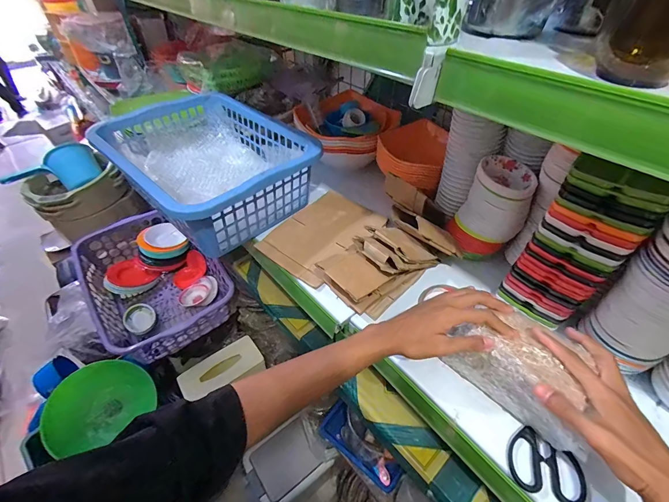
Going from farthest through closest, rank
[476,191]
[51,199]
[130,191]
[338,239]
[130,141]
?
[130,191], [51,199], [130,141], [338,239], [476,191]

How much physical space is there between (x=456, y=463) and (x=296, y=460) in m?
0.628

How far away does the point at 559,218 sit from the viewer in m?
0.401

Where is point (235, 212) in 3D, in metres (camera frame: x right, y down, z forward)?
(-0.172, -0.067, 0.555)

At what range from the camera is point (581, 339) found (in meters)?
0.397

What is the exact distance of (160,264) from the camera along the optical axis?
1009 mm

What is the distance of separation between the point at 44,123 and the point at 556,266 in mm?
2399

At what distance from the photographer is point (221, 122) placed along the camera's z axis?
0.811m

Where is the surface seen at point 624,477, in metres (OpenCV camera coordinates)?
(0.256, 0.199, 0.284)

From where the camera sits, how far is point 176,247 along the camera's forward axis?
0.998 m

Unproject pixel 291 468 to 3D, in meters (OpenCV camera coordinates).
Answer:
(-0.126, 0.637, 0.944)

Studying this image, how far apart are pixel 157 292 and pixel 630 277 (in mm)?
1091

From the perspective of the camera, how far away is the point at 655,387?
1.399ft

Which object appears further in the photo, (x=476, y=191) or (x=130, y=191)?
(x=130, y=191)

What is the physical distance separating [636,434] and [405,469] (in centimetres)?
55.7

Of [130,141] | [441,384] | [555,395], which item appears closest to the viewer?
[555,395]

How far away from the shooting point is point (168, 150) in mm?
737

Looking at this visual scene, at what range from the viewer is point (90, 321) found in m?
0.991

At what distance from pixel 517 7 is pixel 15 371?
2032 mm

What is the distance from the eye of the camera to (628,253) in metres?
0.369

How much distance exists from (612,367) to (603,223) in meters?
0.162

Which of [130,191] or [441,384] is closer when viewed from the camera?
[441,384]

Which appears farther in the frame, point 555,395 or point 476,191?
point 476,191
